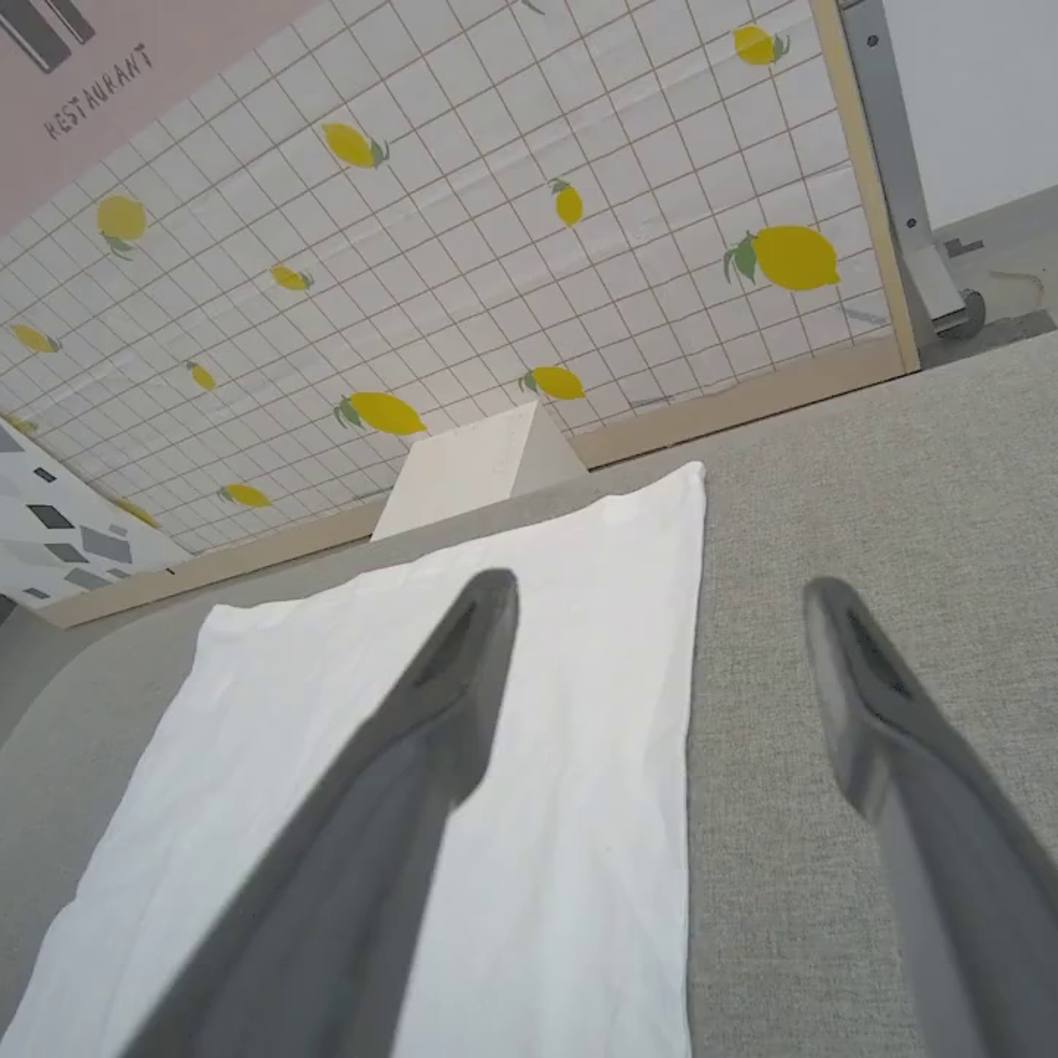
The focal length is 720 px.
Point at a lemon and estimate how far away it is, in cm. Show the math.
Location: (369, 409)
Edges: (340, 403), (421, 420)
Apparent size = sqrt((421 - 340)^2 + (420 - 403)^2) = 83 px
True size: about 11.7 cm
Depth = focal length * true size / apparent size = 720 * 11.7 / 83 = 101.5 cm
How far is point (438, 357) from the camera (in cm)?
94.9
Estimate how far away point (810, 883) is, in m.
0.206
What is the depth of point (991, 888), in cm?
6.1
